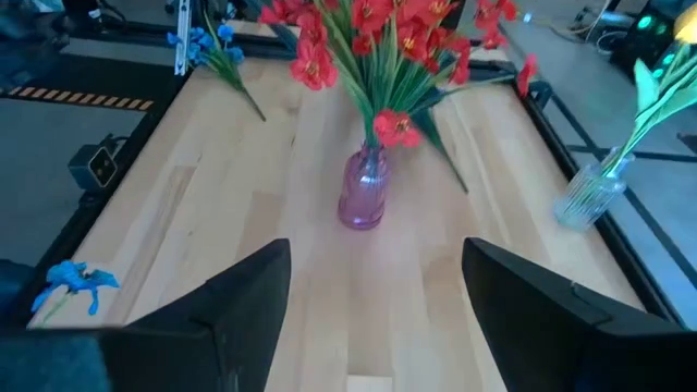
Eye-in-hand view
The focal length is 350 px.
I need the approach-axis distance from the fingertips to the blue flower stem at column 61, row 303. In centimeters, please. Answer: 21.5 centimeters forward.
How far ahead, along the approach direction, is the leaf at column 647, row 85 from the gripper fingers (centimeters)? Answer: 28.5 centimeters from the fingertips.
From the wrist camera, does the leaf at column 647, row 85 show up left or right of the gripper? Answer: I'm going with right.
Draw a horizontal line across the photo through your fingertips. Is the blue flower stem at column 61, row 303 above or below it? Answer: In the photo, the blue flower stem at column 61, row 303 is below the fingertips.
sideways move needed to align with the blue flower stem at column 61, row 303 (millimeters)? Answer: Close to 320 millimeters left.
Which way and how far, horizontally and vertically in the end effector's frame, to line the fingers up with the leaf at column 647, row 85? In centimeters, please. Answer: Shift 30.2 centimeters right and 3.4 centimeters up.
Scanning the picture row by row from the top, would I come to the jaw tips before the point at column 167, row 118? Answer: No.
